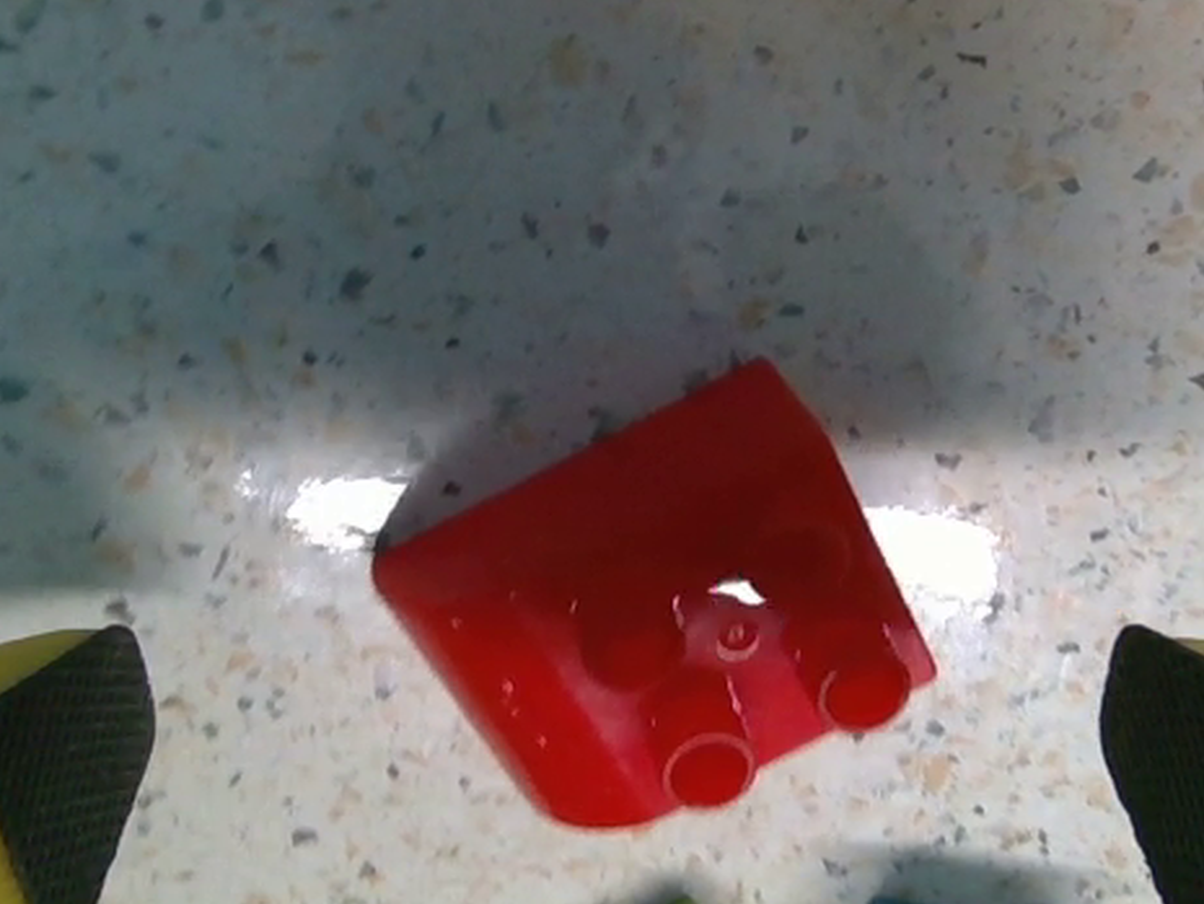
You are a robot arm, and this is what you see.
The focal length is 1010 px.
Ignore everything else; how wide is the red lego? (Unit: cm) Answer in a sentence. It's about 4.4 centimetres across.
